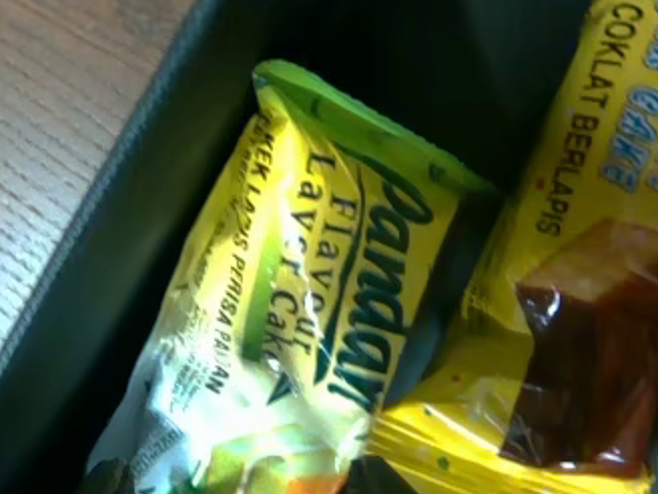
> Tell me how far into the scene the point at 269,324 sits, measured from the camera. Measure in cm. No need to be exact. Number only.
11
> Which of the point at 654,143 and the point at 61,55 is at the greater distance from the camera?
point at 61,55
> Checking: how far is the point at 275,478 from my camera right now (cm)? No need to be exact. Number only.
11
> Give me the range from the camera to the point at 642,418. Measure in cm. No need to be exact. Number only.
11
> For this image, determine the depth of the point at 105,211. Measure in cm. No need to be exact. Number only.
7
